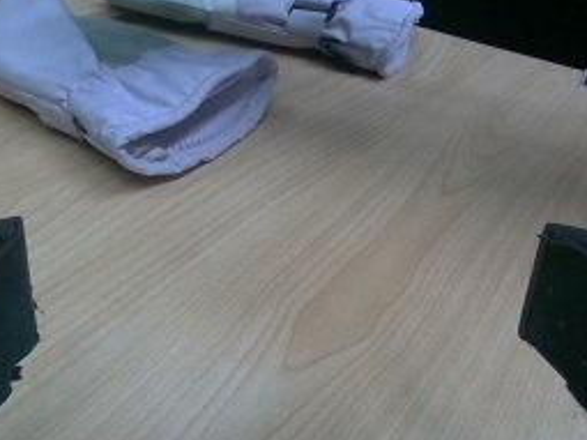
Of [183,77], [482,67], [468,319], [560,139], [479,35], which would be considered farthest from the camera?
[479,35]

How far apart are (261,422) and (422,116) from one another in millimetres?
230

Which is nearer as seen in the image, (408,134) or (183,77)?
(183,77)

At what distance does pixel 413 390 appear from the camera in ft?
0.51

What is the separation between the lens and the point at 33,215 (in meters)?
0.19

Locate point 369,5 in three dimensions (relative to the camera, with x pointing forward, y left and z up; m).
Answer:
(0.359, -0.052, 0.150)

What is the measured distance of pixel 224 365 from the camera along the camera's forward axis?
0.15 meters

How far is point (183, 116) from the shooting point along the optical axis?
21.9 centimetres

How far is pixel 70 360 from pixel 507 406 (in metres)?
0.13

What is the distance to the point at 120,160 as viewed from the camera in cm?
20.6

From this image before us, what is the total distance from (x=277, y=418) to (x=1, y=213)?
136mm

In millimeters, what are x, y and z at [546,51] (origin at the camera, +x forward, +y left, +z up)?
(437, -205, 138)

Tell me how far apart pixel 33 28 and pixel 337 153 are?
172 millimetres

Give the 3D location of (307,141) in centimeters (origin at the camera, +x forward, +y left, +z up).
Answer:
(27.0, -0.6, 4.2)

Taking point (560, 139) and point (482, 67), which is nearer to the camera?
point (560, 139)

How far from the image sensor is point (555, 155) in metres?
0.29

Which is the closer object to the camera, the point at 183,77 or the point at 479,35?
the point at 183,77

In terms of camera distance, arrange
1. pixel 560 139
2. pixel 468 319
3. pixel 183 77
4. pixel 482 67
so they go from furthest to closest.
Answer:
pixel 482 67, pixel 560 139, pixel 183 77, pixel 468 319

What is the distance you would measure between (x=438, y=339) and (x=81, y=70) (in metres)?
0.20

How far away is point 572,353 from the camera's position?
0.08 meters

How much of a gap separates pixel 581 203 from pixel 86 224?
22.9 centimetres

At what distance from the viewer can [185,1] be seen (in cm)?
35.7

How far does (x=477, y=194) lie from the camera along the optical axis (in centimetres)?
25.1
